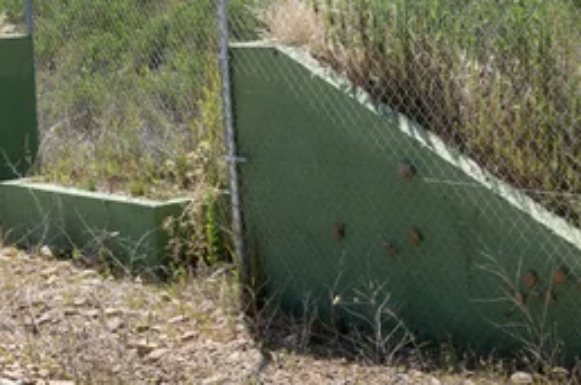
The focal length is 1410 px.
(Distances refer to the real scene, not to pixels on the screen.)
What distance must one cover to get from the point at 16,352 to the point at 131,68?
7.50 meters

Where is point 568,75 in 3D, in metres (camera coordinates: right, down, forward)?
(1.47, -0.62, 7.48)

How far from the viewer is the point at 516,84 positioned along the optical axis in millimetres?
7492

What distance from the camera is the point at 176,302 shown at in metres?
8.48

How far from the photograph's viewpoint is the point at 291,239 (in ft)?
26.7

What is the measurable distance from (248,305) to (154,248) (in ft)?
3.50

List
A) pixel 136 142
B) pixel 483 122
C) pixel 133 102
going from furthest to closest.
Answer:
pixel 133 102
pixel 136 142
pixel 483 122

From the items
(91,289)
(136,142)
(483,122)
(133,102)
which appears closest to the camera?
(483,122)

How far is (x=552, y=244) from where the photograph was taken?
6690 mm

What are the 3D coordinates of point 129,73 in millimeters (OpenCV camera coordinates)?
(-1701, -1260, 14941)

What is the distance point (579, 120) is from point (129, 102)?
5.76 metres

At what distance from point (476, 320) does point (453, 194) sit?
65 cm

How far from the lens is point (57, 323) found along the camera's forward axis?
8.19 meters

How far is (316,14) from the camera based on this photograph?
822cm

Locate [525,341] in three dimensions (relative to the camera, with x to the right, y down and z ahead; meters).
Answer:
(1.15, 0.72, 6.85)

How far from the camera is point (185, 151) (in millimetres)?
9795

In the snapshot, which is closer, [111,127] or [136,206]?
[136,206]

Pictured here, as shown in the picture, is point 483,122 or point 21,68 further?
point 21,68

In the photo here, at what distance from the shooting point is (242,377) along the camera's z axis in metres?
7.19

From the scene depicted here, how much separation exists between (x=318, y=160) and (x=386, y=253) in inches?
27.6

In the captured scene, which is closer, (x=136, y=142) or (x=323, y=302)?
(x=323, y=302)

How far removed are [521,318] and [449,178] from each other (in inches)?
31.4

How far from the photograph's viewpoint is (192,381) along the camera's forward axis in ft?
23.4
